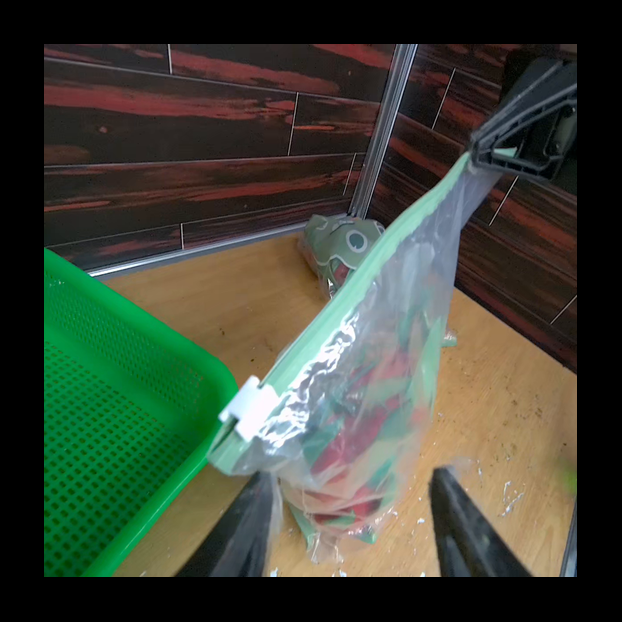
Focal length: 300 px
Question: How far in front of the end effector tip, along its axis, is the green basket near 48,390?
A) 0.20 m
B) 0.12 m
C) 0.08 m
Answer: A

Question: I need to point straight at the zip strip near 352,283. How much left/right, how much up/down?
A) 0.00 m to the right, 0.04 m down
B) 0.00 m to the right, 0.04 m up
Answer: B

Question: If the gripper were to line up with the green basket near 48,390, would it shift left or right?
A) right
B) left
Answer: B

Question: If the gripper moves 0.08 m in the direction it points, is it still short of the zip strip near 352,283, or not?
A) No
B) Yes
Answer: A

